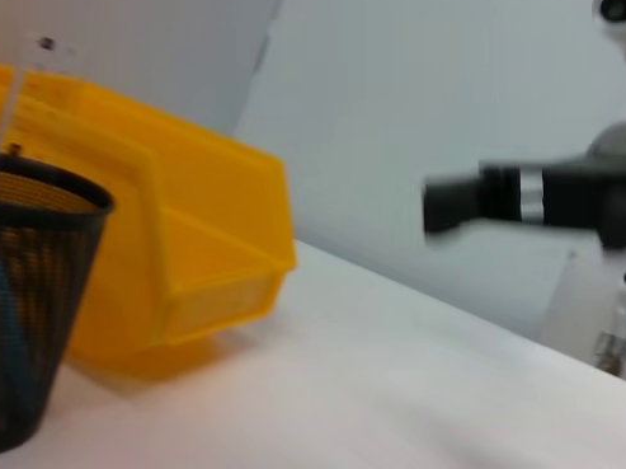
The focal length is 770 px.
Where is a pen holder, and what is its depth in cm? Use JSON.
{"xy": [19, 247], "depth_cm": 29.7}
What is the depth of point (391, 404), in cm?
50.0
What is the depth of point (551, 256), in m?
0.810
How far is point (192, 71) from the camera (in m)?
0.780
